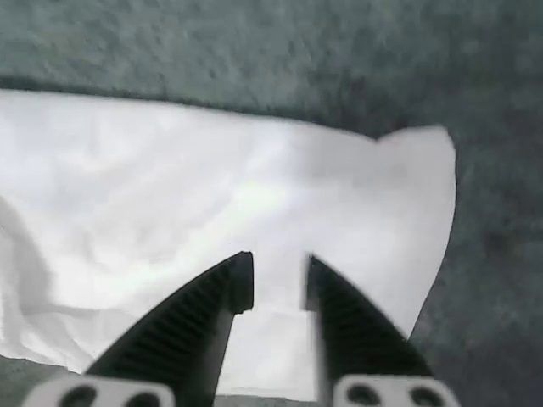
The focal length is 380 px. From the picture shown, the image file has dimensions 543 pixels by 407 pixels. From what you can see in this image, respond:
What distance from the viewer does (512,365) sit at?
0.664ft

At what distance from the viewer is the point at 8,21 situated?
0.162m

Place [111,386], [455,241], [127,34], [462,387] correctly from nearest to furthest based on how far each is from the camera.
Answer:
1. [111,386]
2. [127,34]
3. [455,241]
4. [462,387]

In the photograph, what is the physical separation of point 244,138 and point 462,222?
0.360ft

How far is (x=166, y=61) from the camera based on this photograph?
16.4 cm

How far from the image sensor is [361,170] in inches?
6.93

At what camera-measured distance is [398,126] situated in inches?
6.70

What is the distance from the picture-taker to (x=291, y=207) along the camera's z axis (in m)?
0.182

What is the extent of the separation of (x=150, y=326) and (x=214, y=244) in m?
0.095

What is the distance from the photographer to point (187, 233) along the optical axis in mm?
187

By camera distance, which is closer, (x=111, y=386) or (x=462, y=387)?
(x=111, y=386)

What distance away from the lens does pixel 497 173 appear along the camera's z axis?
175mm

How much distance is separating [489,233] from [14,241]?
0.231 m

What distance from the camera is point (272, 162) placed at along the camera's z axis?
17.6 centimetres

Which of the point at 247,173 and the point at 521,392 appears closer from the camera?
the point at 247,173

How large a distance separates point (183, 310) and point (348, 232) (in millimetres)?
103

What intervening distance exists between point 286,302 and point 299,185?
62mm

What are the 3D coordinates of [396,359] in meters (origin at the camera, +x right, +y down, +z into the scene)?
(0.026, 0.035, 0.086)

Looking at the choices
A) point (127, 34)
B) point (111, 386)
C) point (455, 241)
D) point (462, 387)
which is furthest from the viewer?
point (462, 387)

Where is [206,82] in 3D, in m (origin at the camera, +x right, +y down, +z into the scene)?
(-0.032, -0.053, 0.167)

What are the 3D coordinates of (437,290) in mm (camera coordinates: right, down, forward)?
(78, 43, 191)

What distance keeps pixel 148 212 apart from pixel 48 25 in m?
0.090
